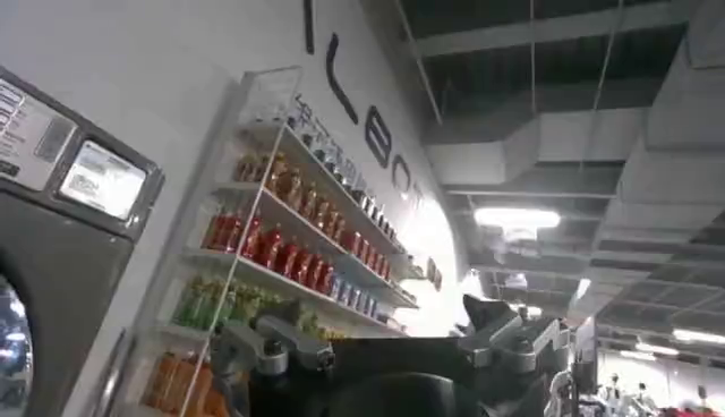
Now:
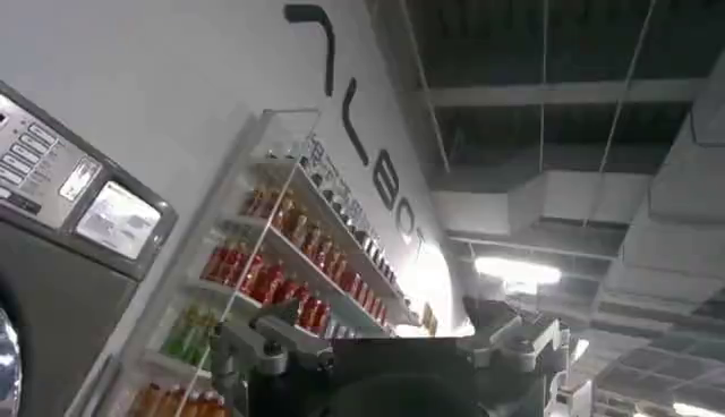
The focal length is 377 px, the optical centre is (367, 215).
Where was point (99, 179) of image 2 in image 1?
[75, 139]
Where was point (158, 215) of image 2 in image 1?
[143, 175]
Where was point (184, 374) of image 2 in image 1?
[196, 340]
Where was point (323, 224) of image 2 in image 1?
[318, 186]
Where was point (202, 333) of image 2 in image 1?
[209, 299]
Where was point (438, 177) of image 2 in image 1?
[431, 130]
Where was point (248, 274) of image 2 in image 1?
[248, 239]
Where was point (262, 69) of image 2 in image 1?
[237, 30]
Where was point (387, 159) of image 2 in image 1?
[378, 115]
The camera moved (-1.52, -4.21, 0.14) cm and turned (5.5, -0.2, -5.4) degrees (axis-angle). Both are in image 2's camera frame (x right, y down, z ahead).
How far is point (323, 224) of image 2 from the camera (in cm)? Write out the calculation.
Match in image 1: (318, 186)
Lens distortion: small
Corrected for the turn = (318, 186) rotated by (-5.5, 0.2, 5.4) degrees = (321, 218)
Parallax in y = 218 - 224 = -6 px, too small to triangulate
Estimated depth ~ 217.2 cm
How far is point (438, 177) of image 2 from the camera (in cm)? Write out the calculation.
Match in image 1: (431, 130)
Lens distortion: small
Corrected for the turn = (431, 130) rotated by (-5.5, 0.2, 5.4) degrees = (437, 174)
Parallax in y = 174 - 177 = -3 px, too small to triangulate
Estimated depth ~ 505.4 cm
